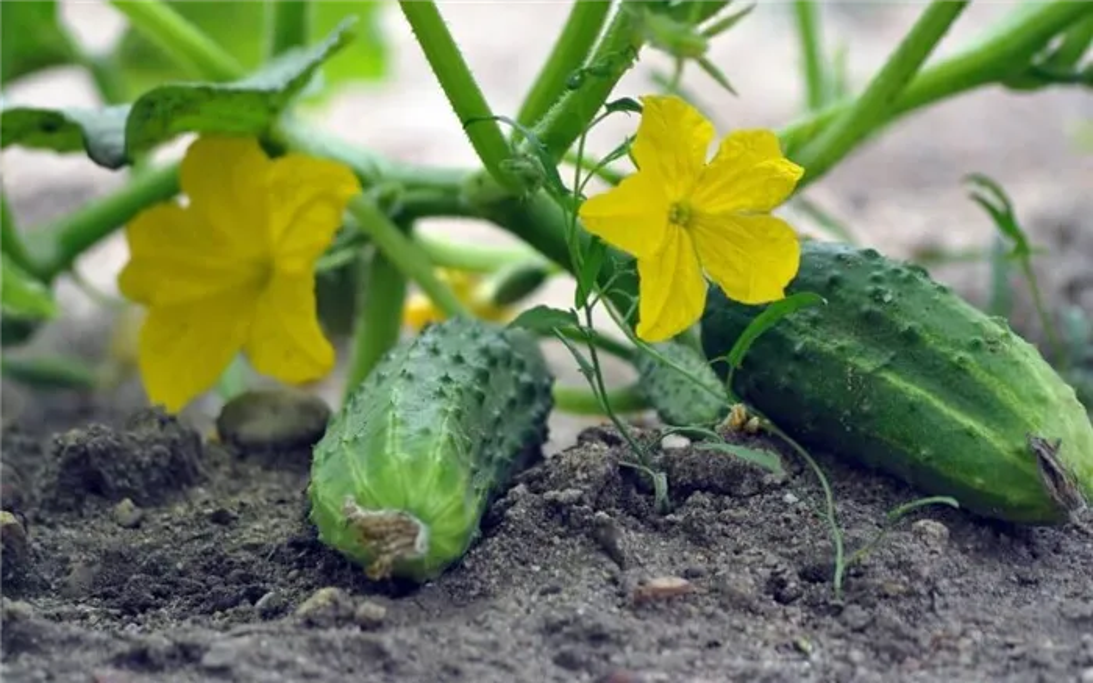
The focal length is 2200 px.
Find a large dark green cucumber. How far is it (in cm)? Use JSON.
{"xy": [430, 446], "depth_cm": 44.3}
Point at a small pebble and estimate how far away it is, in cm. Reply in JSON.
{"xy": [274, 419], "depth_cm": 54.6}
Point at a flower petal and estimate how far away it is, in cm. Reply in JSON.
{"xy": [177, 258], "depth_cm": 55.6}
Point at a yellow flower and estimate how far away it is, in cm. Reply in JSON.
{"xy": [234, 269], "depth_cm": 55.4}
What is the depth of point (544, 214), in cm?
53.1
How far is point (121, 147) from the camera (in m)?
0.524
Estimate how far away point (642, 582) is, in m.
0.443
